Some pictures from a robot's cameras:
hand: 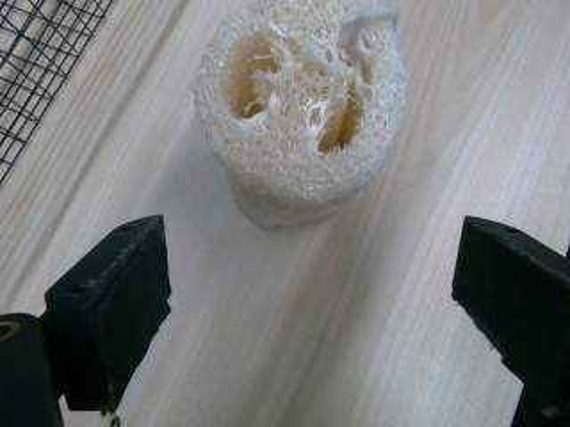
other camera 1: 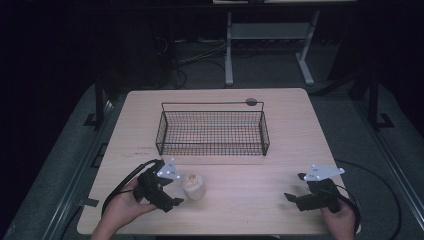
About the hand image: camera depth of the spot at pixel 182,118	19cm
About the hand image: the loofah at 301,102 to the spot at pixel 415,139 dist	10cm
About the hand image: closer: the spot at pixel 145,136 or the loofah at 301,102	the loofah at 301,102
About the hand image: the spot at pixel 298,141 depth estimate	11cm
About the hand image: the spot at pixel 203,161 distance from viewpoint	19cm
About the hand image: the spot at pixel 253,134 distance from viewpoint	11cm
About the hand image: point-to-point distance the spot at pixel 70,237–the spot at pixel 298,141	13cm
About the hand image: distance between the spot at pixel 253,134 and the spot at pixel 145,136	10cm
